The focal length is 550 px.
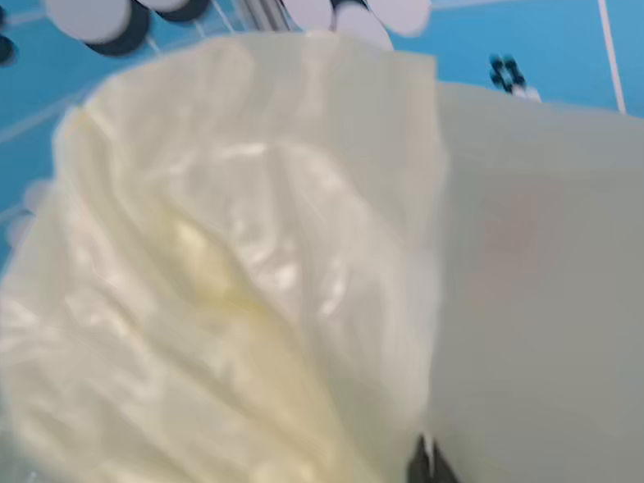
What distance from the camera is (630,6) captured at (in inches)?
13.43

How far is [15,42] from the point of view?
576 millimetres

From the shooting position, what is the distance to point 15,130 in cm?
59.7

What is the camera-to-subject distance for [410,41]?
0.538 m
